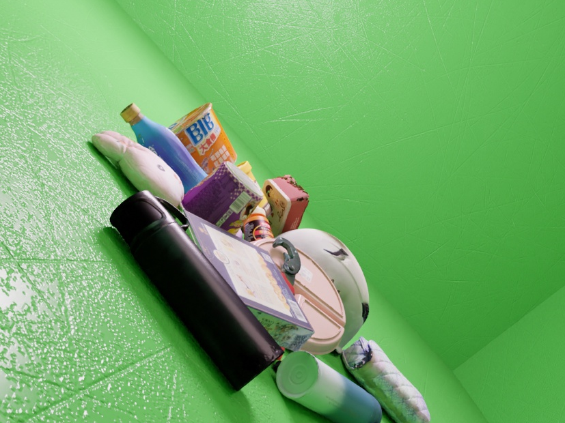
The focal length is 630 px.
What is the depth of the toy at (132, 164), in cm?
93.2
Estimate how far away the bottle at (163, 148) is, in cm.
105.0
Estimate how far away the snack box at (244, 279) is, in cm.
86.6
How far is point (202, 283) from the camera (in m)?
0.676
